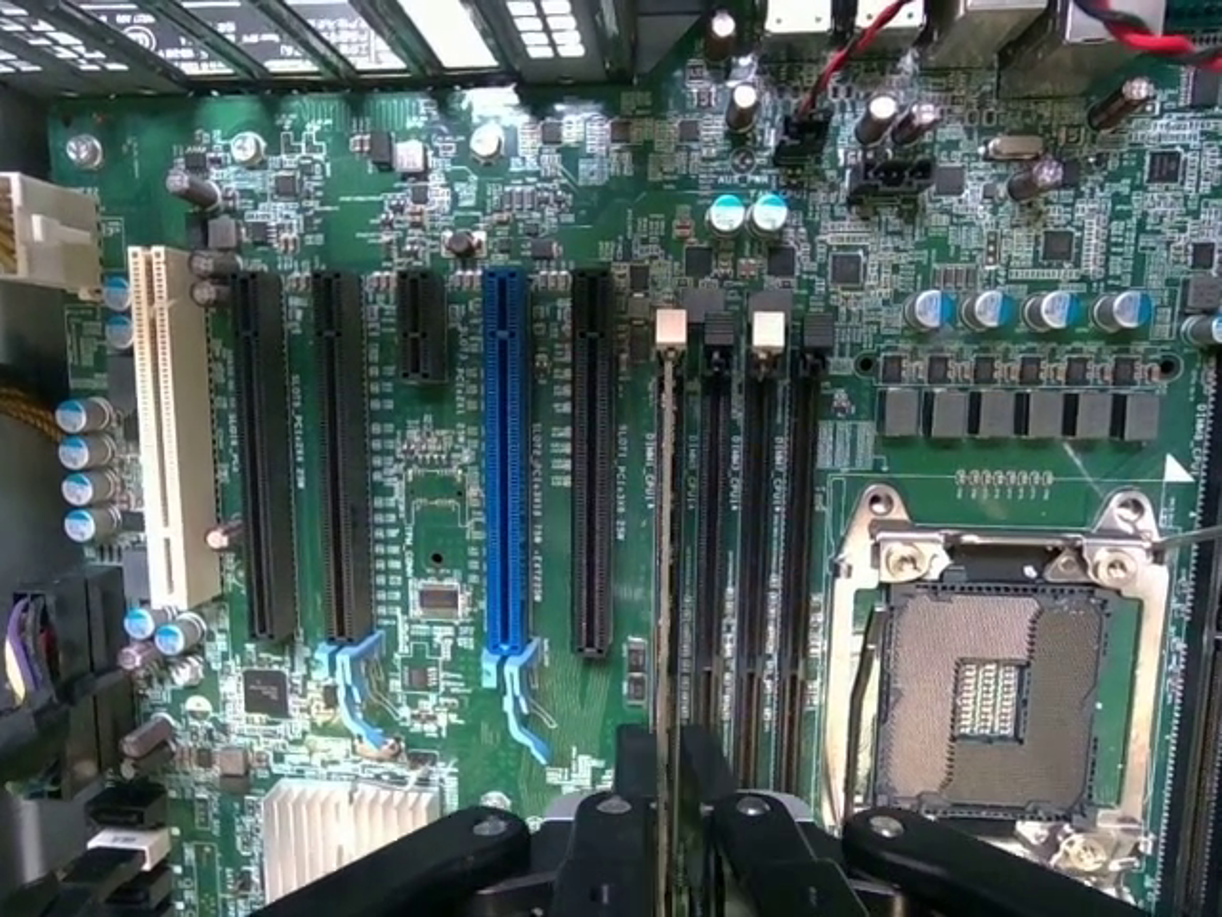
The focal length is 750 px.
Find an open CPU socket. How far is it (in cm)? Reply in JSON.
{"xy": [993, 688], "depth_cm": 18.0}
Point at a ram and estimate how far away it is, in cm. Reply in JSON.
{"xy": [665, 554], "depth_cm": 17.7}
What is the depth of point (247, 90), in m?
0.177
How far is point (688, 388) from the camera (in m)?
0.176
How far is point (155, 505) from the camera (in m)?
0.178
